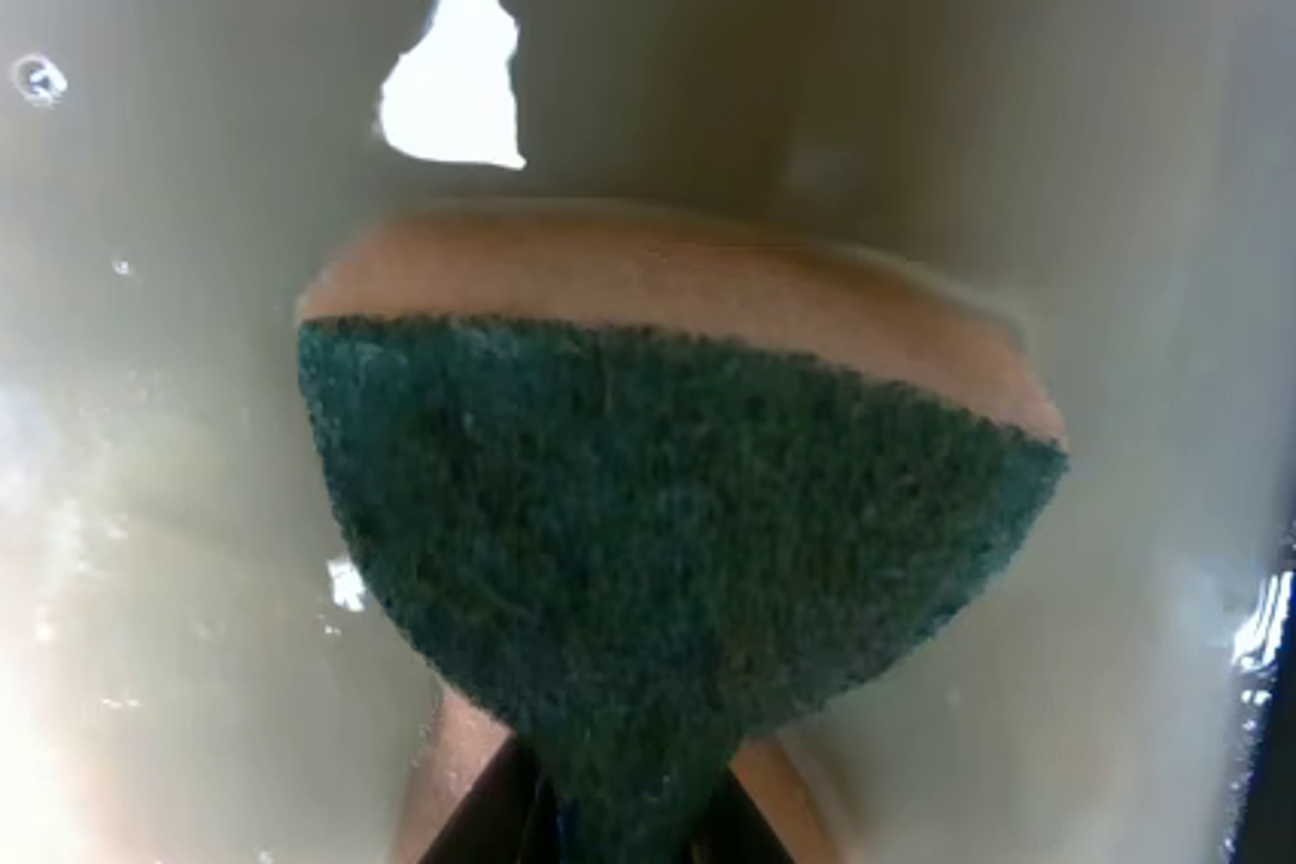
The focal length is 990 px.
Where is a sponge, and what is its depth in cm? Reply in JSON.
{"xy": [692, 451], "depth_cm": 6.7}
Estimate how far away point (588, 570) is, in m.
0.070
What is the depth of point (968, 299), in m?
0.088
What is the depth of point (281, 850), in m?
0.124
